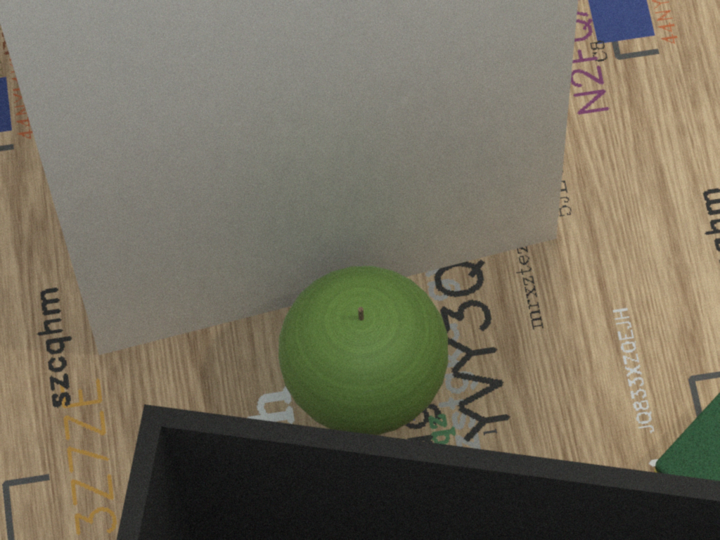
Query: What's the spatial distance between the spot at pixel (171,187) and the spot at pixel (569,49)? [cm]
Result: 18.8 centimetres
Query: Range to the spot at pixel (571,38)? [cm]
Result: 113.6 centimetres
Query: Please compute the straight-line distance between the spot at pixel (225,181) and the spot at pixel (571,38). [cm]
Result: 16.9 centimetres
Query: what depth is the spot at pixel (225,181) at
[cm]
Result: 116.9 centimetres
